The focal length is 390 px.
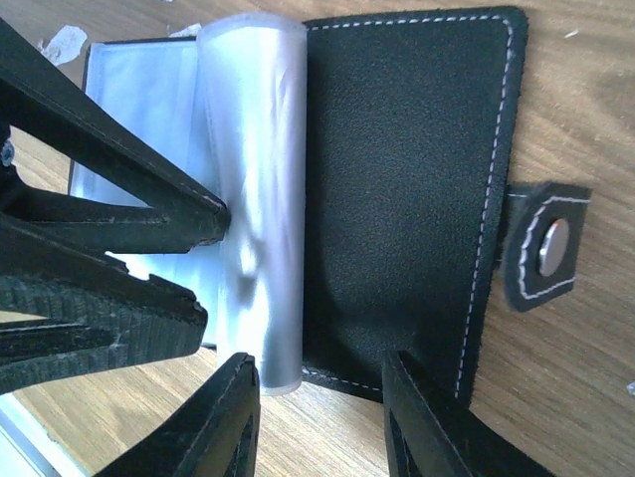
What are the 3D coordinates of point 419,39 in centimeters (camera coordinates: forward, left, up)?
(10.2, -2.7, 5.3)

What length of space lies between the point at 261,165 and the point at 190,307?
42 mm

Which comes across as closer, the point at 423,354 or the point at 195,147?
the point at 423,354

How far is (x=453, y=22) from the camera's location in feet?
0.324

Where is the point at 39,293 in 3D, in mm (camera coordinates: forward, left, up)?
(59, 43, -8)

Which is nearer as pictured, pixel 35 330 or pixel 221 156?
pixel 35 330

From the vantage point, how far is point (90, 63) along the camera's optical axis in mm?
148

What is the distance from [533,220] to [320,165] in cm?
5.9

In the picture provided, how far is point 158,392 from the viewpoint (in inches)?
5.70

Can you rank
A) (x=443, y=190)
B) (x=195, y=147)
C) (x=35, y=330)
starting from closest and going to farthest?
1. (x=35, y=330)
2. (x=443, y=190)
3. (x=195, y=147)

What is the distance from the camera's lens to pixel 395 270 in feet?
0.349

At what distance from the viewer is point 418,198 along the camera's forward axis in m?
0.104

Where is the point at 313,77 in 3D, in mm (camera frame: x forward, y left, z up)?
(115, 1, 48)

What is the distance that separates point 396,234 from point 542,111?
47mm

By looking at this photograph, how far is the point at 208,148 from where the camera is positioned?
4.83 inches

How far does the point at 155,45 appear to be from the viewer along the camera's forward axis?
133mm

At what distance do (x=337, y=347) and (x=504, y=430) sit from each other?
48 mm

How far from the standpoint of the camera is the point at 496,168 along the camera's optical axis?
0.315 feet

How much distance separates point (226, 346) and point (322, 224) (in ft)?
0.144

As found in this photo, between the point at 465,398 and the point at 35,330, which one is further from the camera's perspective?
the point at 465,398

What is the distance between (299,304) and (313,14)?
0.088 metres

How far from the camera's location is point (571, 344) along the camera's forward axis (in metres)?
0.094

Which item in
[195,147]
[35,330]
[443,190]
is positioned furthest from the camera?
[195,147]
